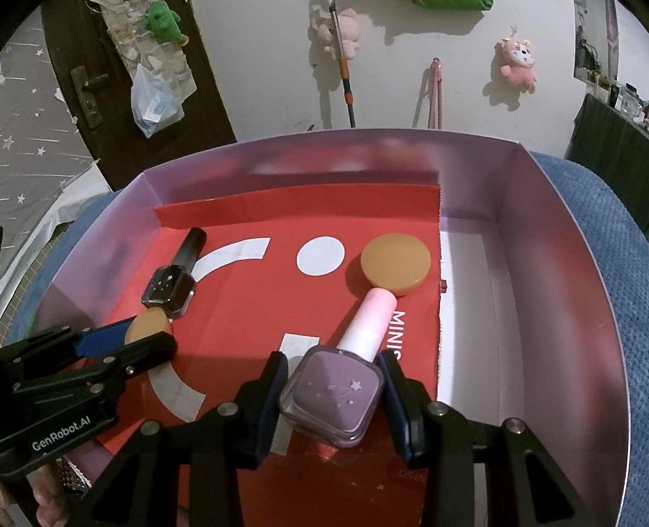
farther from lens, the spot at pixel (461, 98) or the spot at pixel (116, 311) = spot at pixel (461, 98)
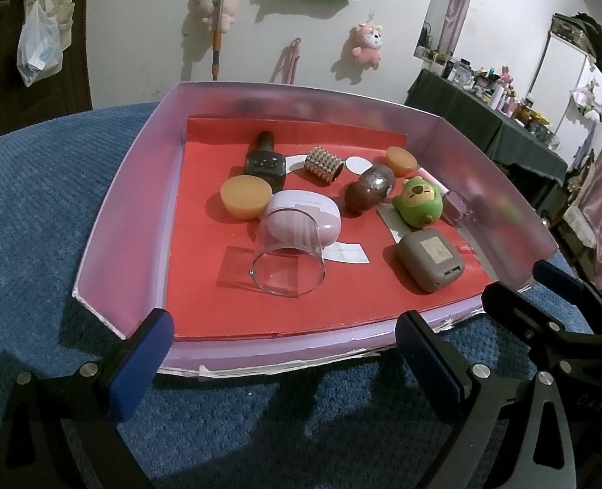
farther from lens, the spot at pixel (256, 123) or the spot at pixel (270, 205) = spot at pixel (256, 123)
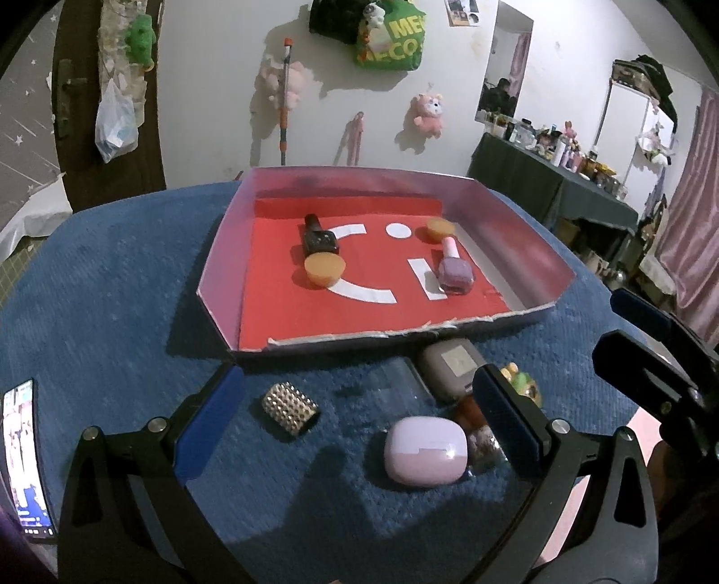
farther from lens, the spot at pixel (329, 276) or the spot at pixel (304, 146) = spot at pixel (304, 146)
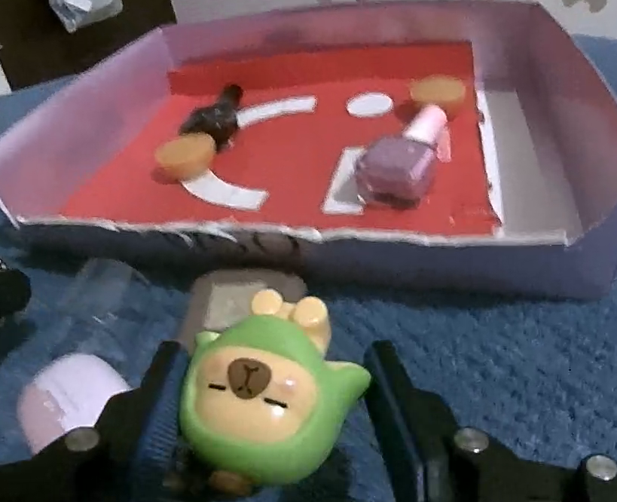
farther from lens, the spot at pixel (190, 200) or the spot at pixel (190, 28) = spot at pixel (190, 28)
